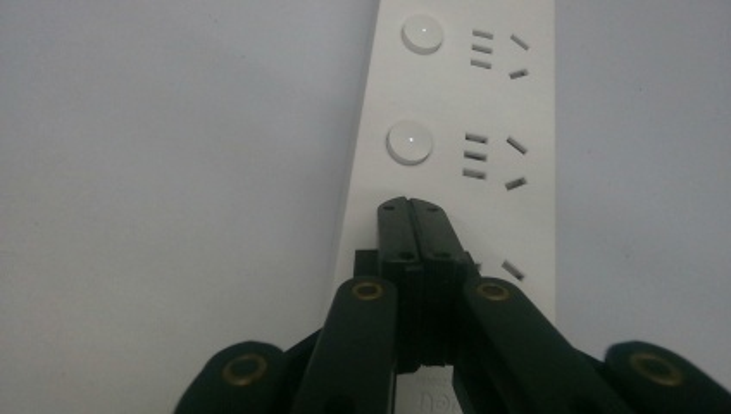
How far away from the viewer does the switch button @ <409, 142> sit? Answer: 12.5 centimeters
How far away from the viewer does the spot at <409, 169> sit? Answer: 12.2 centimeters
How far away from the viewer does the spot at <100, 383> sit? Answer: 11.5 centimeters
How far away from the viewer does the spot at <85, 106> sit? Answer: 13.9 centimeters
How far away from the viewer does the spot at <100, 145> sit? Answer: 13.6 centimeters
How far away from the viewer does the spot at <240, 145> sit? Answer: 14.4 centimeters
